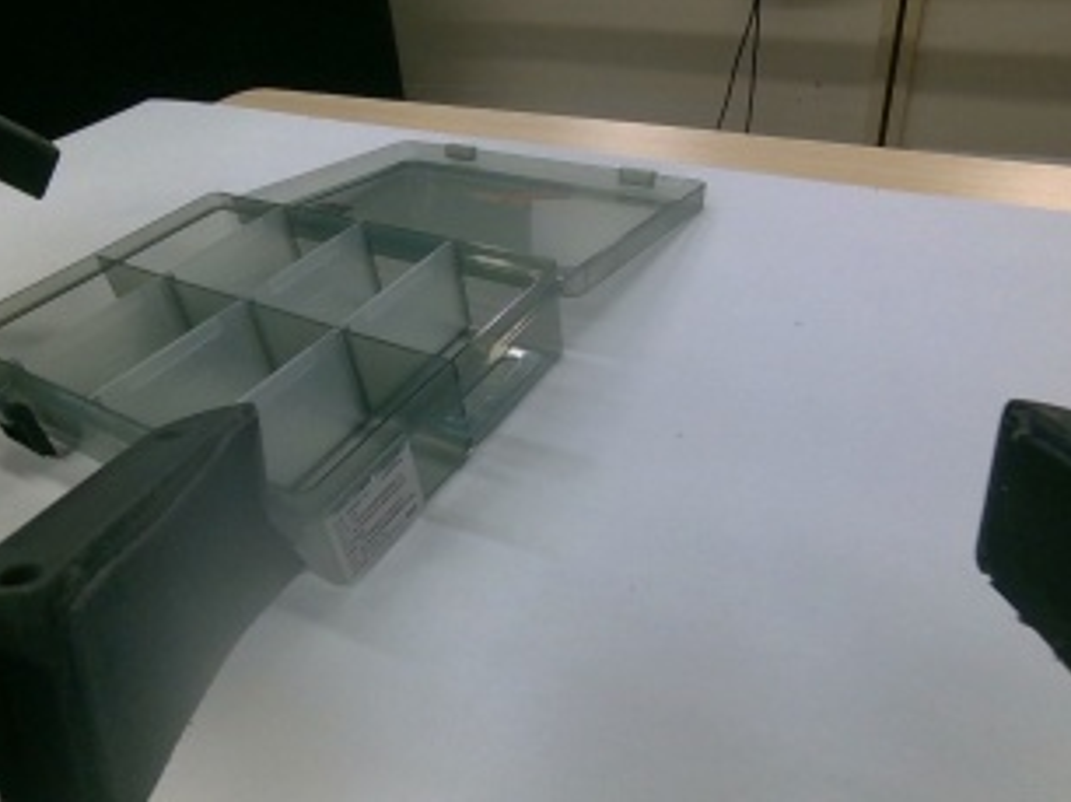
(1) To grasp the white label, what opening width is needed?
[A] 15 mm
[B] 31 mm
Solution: B
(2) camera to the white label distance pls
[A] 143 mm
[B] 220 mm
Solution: B
